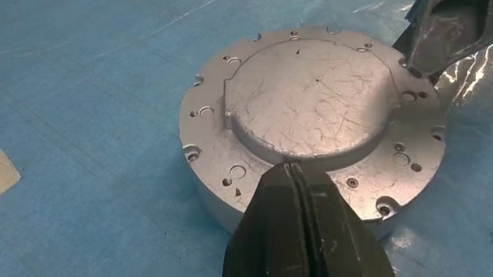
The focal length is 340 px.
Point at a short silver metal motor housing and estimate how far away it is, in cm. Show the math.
Pixel: (329, 100)
Edge pixels: (180, 127), (444, 134)
Size in the image = sqrt((444 - 180)^2 + (134 - 127)^2) = 264 px
Physical size ≈ 9.0 cm
Depth = focal length * physical size / size in the image = 340 * 9.0 / 264 = 11.6 cm
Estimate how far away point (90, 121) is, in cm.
17.5
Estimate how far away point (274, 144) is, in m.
0.106
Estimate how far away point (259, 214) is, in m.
0.071
